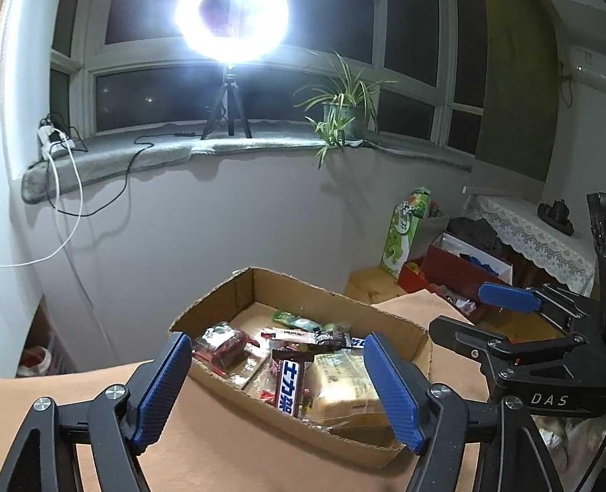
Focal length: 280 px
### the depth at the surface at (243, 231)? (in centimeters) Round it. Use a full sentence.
Looking through the camera, the surface at (243, 231) is about 70 cm away.

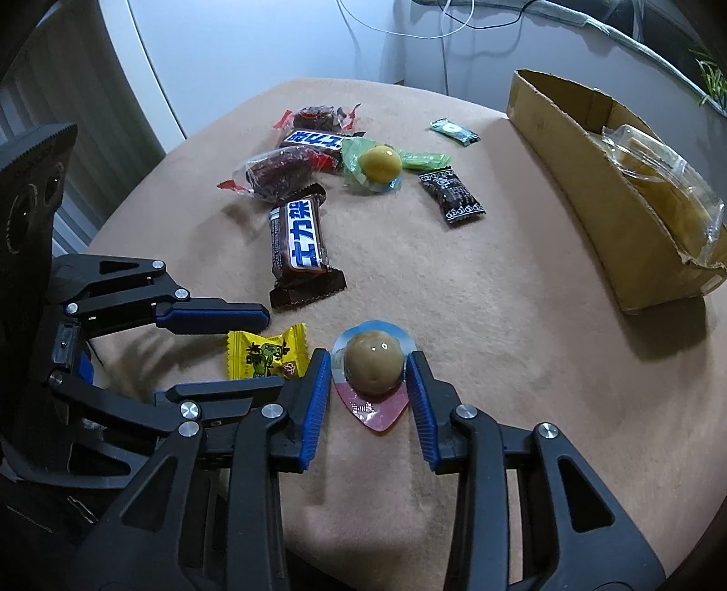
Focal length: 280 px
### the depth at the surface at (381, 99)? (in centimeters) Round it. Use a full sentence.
Looking through the camera, the surface at (381, 99) is about 28 cm away.

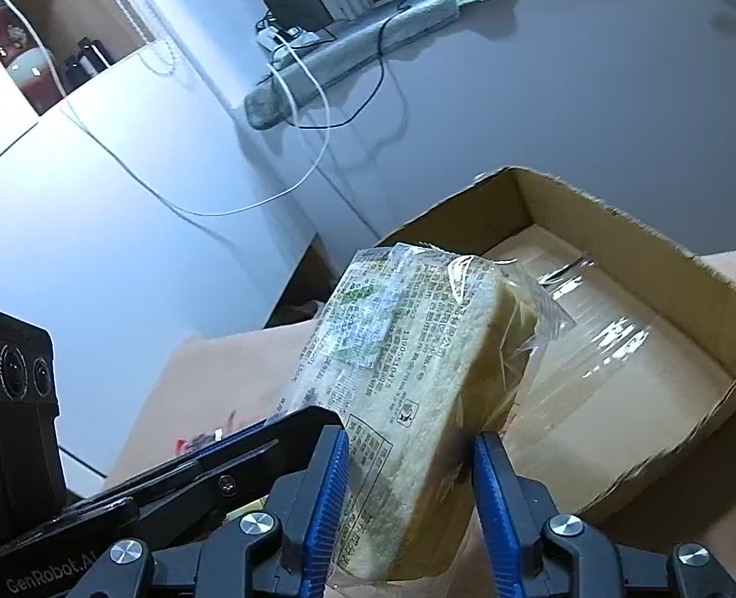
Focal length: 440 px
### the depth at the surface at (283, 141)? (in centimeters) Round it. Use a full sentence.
Looking through the camera, the surface at (283, 141) is about 77 cm away.

